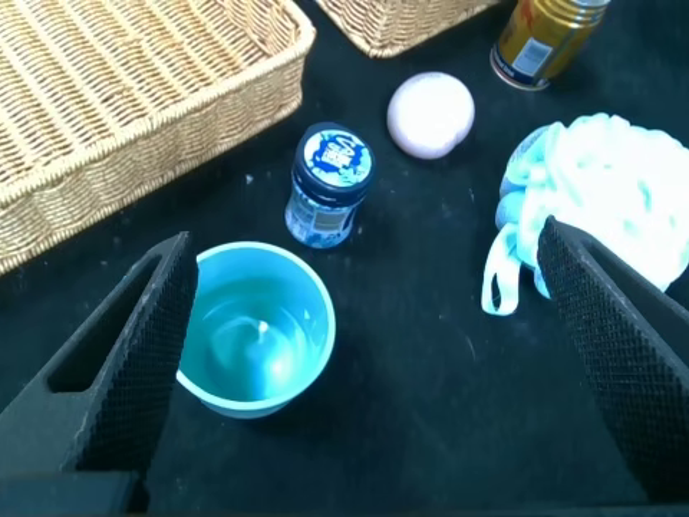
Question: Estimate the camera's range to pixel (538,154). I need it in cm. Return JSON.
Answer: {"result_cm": 32}

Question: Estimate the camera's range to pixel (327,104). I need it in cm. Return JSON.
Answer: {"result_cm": 39}

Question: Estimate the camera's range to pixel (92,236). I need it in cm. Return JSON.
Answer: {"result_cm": 31}

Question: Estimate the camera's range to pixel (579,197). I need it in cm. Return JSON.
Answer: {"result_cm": 30}

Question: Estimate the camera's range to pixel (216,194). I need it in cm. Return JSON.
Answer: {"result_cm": 34}

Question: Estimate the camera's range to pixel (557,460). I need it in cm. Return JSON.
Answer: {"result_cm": 30}

